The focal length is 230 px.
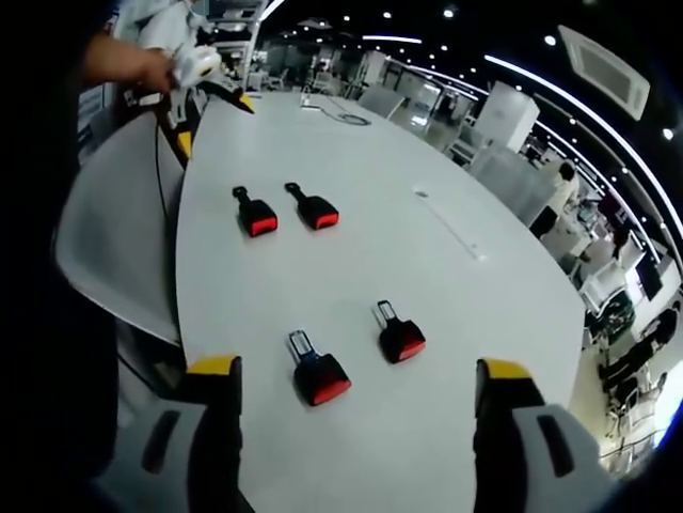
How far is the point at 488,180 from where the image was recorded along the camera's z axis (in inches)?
35.87

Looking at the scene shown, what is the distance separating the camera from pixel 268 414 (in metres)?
0.187

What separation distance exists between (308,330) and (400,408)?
0.150 meters

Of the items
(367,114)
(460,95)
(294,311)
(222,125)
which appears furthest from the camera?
(460,95)

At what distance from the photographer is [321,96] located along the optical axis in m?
1.470

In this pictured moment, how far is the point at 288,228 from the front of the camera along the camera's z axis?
1.223 ft

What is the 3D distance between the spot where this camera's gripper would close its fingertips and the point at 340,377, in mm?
110

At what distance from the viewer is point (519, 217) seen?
79.7cm

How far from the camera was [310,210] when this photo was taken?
0.377 m

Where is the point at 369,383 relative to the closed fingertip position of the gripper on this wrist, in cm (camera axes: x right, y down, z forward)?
(2.0, 8.2, 11.4)

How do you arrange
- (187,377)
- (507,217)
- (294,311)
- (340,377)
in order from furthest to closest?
1. (507,217)
2. (294,311)
3. (340,377)
4. (187,377)

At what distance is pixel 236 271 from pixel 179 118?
0.275 meters

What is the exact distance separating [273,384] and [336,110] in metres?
1.394

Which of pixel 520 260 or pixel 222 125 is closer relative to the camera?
pixel 520 260

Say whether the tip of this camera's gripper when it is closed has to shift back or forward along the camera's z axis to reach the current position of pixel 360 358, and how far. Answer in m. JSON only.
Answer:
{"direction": "forward", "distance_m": 0.134}

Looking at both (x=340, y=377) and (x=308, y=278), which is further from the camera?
(x=308, y=278)

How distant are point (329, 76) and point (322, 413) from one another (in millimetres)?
5934

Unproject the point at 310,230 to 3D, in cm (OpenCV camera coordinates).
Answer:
(-6.7, -5.3, 38.2)

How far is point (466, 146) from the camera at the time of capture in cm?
267.9

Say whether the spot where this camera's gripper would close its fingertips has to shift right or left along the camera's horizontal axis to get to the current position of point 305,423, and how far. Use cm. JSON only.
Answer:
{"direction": "left", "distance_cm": 5.0}

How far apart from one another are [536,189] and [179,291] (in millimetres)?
1250

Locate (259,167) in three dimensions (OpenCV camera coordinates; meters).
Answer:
(-0.218, -0.230, 0.488)

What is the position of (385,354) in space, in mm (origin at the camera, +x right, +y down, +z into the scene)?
(47, 119, 270)

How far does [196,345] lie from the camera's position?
20.9 centimetres

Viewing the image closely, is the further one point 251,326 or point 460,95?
point 460,95

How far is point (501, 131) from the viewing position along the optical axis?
10.485 feet

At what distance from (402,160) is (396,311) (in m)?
0.647
